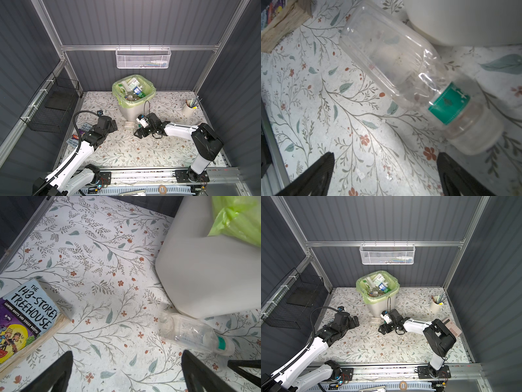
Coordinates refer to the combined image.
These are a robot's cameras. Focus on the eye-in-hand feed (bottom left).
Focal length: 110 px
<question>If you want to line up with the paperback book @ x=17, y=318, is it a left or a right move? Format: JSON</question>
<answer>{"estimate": "left"}</answer>
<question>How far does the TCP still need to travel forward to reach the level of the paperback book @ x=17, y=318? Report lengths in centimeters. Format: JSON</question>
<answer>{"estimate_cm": 11.4}</answer>
